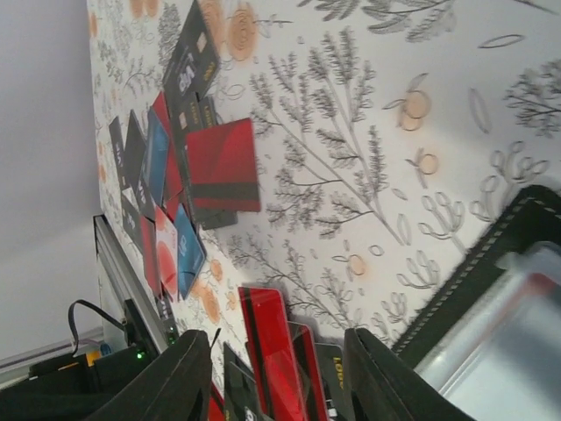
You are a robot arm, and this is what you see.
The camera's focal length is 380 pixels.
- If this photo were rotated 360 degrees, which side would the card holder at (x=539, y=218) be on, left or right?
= right
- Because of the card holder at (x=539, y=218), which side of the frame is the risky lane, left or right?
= right
